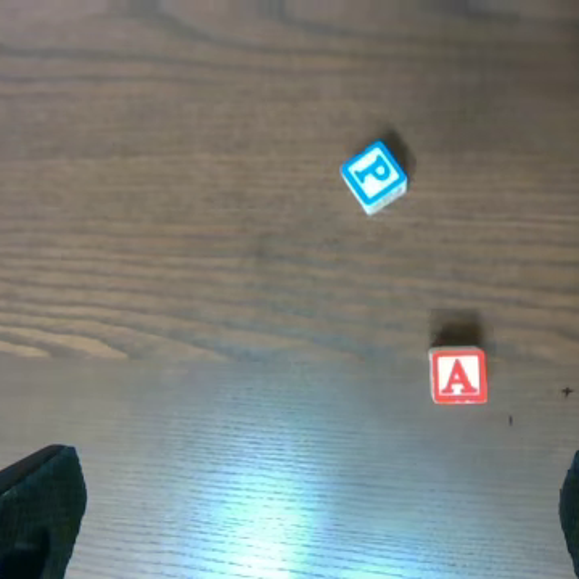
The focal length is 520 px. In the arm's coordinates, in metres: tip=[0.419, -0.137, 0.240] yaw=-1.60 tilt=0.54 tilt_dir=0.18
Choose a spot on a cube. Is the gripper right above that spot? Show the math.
Cube: at (457, 375)
Spot straight below the gripper: (361, 368)
Gap right in the image ≈ 0.056 m
Gap up in the image ≈ -0.001 m
Image right, in the arm's axes = (cos(yaw), sin(yaw)) = (cos(-1.60), sin(-1.60)) = (-0.029, -1.000)
Image up, in the arm's axes = (-sin(yaw), cos(yaw)) = (1.000, -0.029)
Move = gap right * image right + gap up * image up = 0.056 * (-0.029, -1.000) + (-0.001) * (1.000, -0.029) = (-0.003, -0.056) m
New position = tip + move = (0.419, -0.137) + (-0.003, -0.056) = (0.416, -0.193) m
Length of the move = sqrt((-0.003)^2 + (-0.056)^2) = 0.056 m
Lined up (within 0.02 m)? 0.056 >= 0.02, so no
